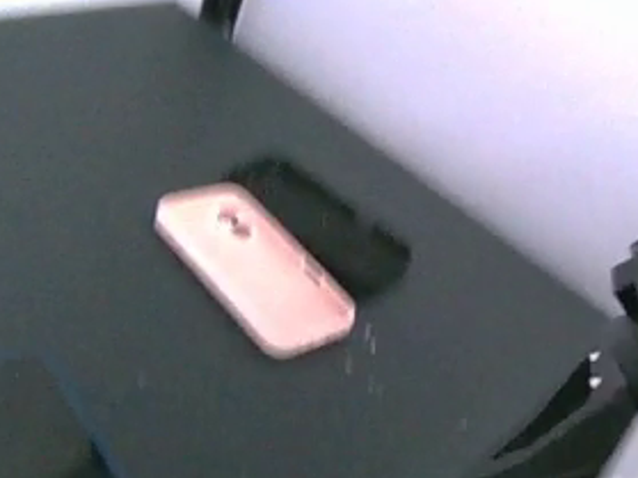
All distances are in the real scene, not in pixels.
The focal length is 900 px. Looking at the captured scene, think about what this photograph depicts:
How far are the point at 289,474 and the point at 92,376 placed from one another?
123mm

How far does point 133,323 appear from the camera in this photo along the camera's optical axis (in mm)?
564

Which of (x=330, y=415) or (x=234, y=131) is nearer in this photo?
(x=330, y=415)

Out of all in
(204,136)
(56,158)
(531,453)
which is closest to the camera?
(531,453)

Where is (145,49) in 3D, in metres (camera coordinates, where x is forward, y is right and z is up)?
(0.837, -0.152, 0.169)

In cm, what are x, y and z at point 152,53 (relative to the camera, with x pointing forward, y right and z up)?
(83.8, -14.6, 16.5)

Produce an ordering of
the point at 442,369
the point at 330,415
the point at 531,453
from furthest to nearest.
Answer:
1. the point at 442,369
2. the point at 330,415
3. the point at 531,453

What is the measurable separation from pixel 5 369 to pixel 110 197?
0.185 metres

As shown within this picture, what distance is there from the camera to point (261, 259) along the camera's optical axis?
648mm

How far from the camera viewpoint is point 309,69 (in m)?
0.928

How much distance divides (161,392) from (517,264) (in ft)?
1.168

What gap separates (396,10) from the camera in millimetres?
843

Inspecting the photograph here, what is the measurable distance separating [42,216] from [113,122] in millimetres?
139

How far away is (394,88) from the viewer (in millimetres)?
869

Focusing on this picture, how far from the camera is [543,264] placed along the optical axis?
82.1cm

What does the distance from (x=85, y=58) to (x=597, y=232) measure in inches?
18.26

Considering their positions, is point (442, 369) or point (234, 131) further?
point (234, 131)

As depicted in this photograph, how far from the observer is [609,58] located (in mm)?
726

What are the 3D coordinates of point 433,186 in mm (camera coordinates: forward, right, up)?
(867, 112, 51)

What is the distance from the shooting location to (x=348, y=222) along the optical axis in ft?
2.345

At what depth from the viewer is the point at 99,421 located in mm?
498

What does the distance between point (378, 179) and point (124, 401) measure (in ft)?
1.157

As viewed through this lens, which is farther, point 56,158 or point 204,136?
point 204,136
